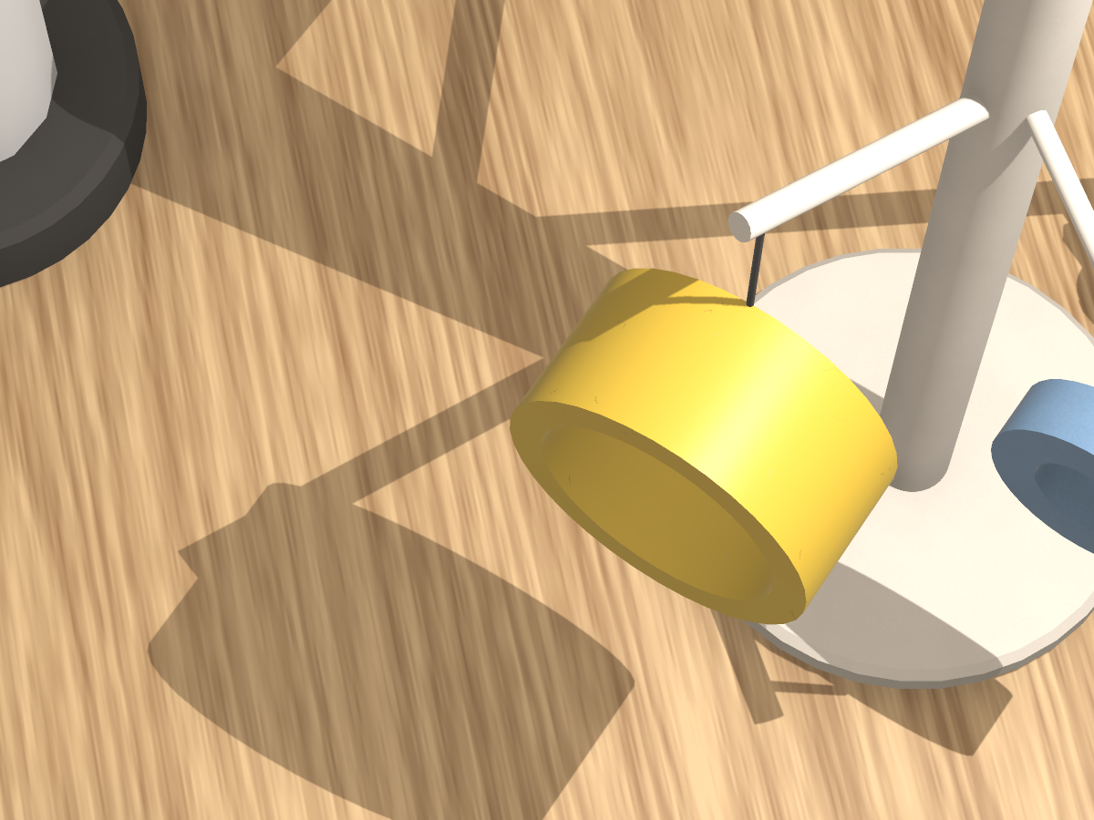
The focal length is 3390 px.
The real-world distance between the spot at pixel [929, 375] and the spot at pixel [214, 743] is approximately 26.5cm.
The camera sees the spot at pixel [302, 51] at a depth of 122.1cm.
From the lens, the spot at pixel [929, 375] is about 105.4cm away.
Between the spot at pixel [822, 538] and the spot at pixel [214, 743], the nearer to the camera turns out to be the spot at pixel [822, 538].
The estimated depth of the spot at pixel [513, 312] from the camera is 118.0cm.
